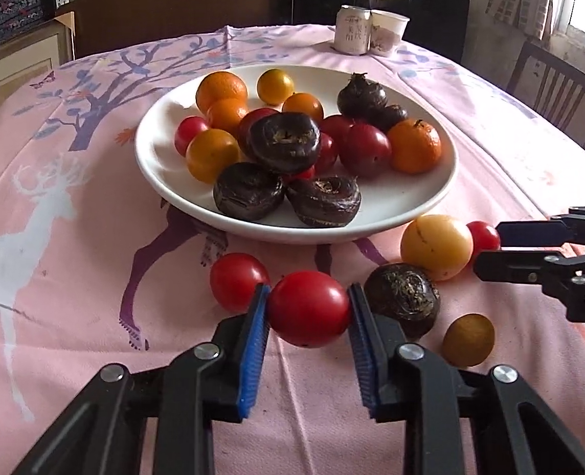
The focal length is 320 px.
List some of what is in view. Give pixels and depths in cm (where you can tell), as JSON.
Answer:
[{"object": "red tomato", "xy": [308, 309], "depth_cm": 10.2}, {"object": "dark chestnut", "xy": [403, 298], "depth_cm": 14.2}, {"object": "paper cup", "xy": [387, 31], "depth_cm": 46.3}, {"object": "wooden chair", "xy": [553, 94], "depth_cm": 63.5}, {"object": "drink can", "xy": [353, 30], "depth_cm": 46.2}, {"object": "white plate", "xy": [435, 181]}]

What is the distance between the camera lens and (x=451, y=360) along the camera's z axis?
13.5 cm

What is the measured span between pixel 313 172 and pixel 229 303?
0.10m

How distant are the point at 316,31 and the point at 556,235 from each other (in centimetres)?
64.0

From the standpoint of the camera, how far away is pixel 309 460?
11.0 centimetres

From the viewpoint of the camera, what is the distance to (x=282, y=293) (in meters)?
0.11

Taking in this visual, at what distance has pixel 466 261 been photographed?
6.23 inches

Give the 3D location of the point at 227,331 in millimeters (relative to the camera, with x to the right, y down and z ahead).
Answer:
(-20, 29, 93)

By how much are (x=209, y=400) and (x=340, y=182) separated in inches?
6.06

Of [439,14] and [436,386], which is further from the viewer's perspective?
[439,14]

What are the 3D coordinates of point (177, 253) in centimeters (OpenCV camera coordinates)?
(-7.0, 1.1, 18.3)

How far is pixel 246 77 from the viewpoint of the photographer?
12.06 inches

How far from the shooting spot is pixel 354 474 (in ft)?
0.34

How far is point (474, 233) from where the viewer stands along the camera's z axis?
175 mm

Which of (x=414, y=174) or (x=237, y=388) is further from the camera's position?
(x=414, y=174)

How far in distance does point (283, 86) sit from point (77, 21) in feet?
3.74

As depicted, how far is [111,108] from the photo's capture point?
0.31m

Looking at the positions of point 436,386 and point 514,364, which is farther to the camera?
point 514,364
